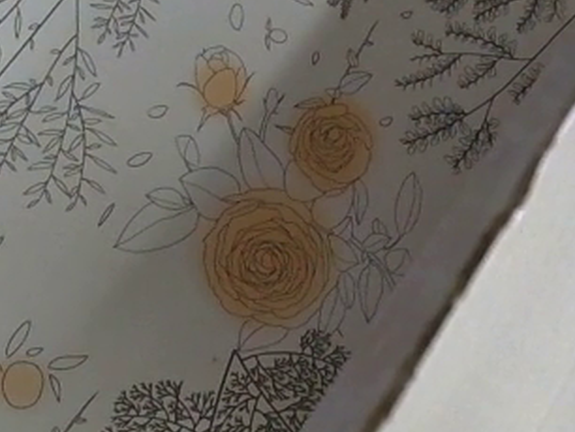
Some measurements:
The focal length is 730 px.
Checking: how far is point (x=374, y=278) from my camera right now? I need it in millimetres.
Roughly 227mm
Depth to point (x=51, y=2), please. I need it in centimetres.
Roughly 22cm
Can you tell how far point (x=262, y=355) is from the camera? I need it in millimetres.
Roughly 214mm
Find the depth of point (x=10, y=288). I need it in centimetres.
Roughly 20cm
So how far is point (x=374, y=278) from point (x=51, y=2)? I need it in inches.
Roughly 5in
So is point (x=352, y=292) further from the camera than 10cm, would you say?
Yes
